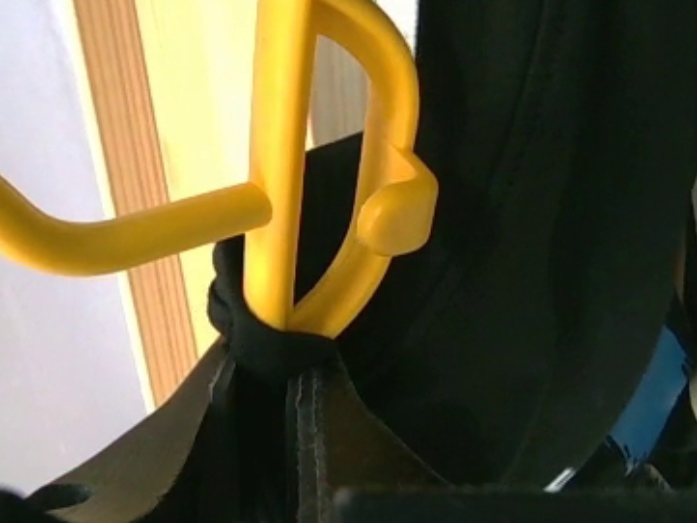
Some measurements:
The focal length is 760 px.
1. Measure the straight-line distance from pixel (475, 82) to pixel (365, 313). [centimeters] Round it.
Estimated: 4 cm.
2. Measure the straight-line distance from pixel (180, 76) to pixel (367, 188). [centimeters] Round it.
Estimated: 43 cm.
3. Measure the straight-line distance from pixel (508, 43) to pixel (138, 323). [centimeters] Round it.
Estimated: 50 cm.
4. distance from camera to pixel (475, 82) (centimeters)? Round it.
It's 11 cm away.
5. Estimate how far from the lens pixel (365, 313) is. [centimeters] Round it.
It's roughly 13 cm from the lens.
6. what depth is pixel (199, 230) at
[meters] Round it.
Roughly 0.10 m.
